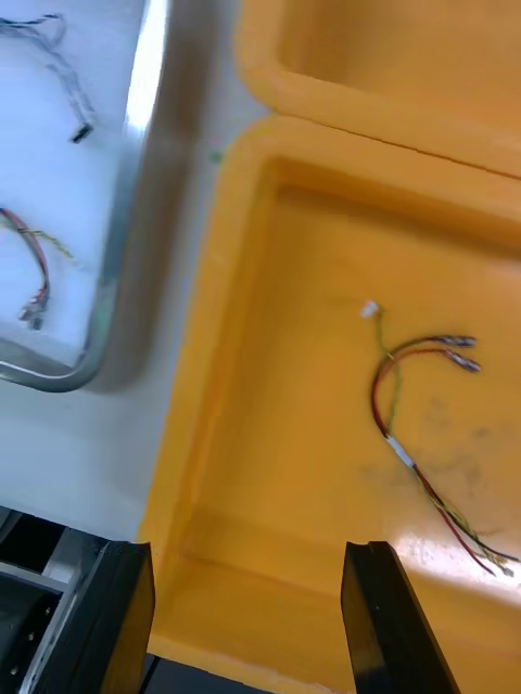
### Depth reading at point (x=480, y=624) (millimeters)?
300 mm

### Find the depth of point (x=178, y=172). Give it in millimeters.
244 mm

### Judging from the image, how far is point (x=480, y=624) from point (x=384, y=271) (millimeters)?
261 mm

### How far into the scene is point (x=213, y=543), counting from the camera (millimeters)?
309 mm

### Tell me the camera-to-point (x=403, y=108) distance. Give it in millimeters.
165 mm

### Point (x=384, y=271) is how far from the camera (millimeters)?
243 mm

